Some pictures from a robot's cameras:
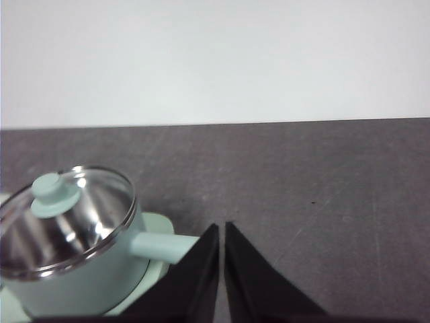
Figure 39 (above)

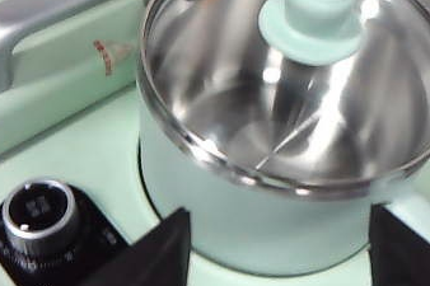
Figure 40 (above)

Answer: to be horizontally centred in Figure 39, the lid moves right.
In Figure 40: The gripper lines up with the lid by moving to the right.
